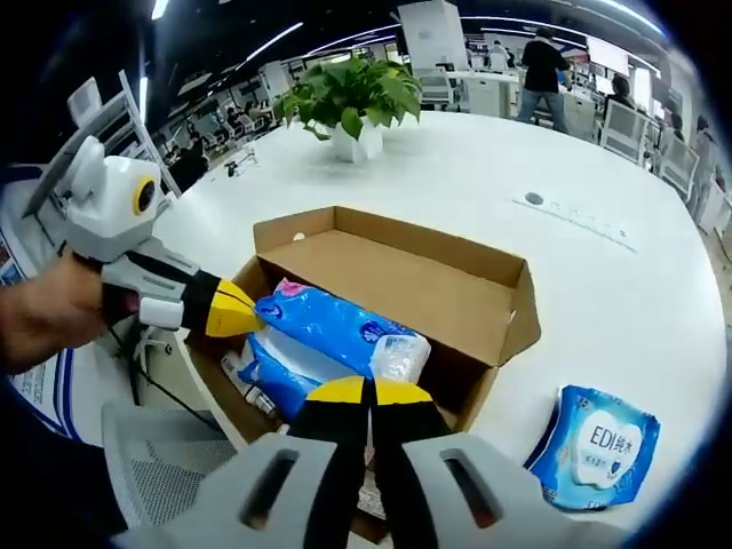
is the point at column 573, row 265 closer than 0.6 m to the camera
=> Yes
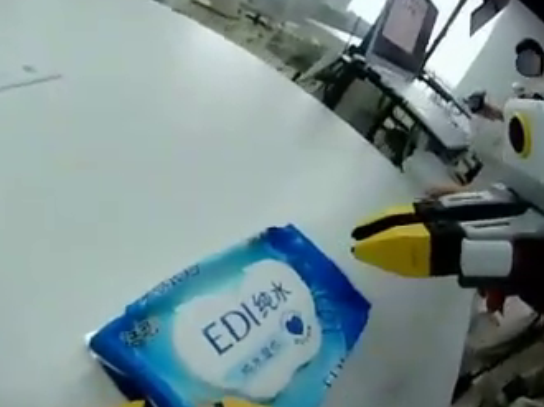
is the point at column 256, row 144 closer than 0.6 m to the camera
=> Yes
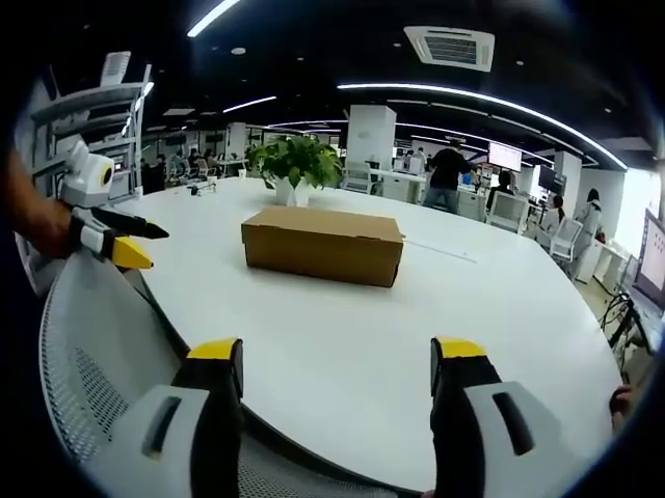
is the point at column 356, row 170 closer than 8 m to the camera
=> Yes
